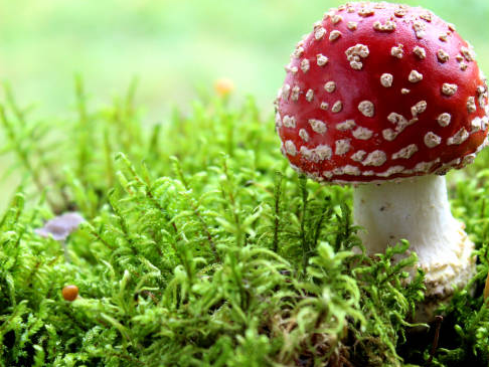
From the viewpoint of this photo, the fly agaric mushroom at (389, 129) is 23.4 centimeters away.
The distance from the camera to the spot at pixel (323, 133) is 24.0 centimeters.
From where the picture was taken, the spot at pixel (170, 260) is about 25.6 centimeters away.
